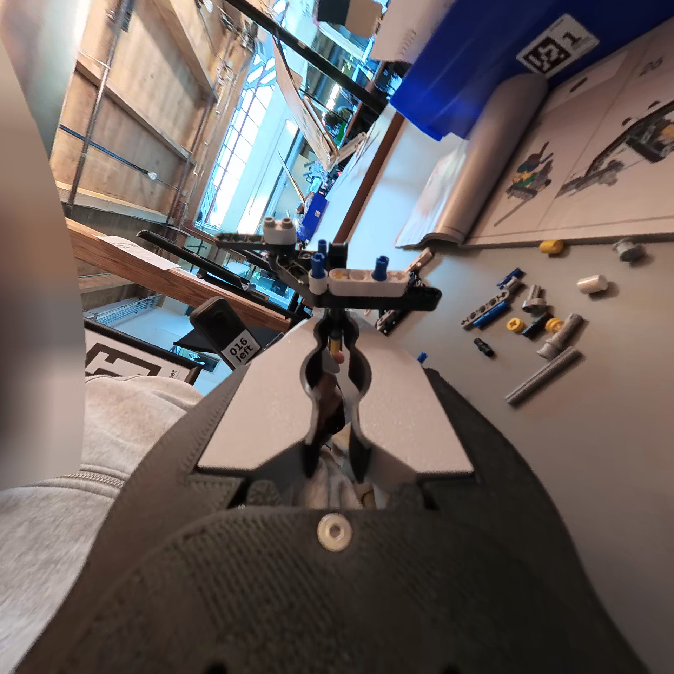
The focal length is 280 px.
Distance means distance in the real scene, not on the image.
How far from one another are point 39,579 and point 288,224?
0.247 meters

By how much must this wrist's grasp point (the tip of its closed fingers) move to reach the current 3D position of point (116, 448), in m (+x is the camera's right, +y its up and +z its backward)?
(-0.202, -0.117, -0.106)

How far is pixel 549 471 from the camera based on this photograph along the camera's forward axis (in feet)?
0.388

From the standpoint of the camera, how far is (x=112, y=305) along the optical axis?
466.0 cm

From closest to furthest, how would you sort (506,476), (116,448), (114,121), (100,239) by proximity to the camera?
(506,476), (116,448), (100,239), (114,121)

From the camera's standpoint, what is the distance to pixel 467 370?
0.601ft

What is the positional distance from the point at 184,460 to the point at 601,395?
14.9cm

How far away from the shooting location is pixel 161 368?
72.1 cm

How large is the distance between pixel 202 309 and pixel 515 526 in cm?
30.9

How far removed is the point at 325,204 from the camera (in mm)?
2037

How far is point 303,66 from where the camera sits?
480.6 cm

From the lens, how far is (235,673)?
36mm

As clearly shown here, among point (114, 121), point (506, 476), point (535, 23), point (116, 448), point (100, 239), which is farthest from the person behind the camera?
point (114, 121)

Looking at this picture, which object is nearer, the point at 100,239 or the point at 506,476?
the point at 506,476

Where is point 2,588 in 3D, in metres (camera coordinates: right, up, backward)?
(-0.187, -0.141, -0.158)

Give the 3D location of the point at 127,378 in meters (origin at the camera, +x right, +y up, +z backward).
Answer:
(-0.277, -0.055, -0.374)

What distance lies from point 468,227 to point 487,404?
14.8 centimetres

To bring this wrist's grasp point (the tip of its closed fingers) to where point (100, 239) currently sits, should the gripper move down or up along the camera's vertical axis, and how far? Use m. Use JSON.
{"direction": "up", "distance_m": 0.568}

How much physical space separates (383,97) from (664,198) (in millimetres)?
4184

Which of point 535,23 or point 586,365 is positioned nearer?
point 586,365

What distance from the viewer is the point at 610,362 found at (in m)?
0.114

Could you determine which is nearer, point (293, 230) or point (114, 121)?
point (293, 230)

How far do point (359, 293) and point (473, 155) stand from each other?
0.664 feet

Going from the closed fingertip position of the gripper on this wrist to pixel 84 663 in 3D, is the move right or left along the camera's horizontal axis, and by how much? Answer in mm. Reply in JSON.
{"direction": "left", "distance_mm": 33}

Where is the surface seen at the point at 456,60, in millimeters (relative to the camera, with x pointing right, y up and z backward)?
(94, 218, -222)

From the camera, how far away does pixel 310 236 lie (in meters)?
2.077

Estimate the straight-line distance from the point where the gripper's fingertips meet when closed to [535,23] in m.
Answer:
0.221
